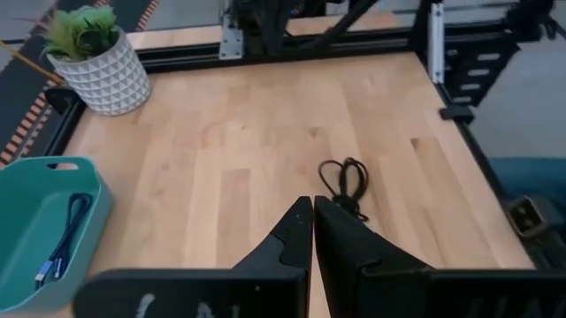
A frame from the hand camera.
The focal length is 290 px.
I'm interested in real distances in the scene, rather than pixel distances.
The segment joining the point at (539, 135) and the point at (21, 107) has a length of 313 cm.
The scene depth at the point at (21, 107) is 185 cm.
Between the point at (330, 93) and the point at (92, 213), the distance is 45 cm.
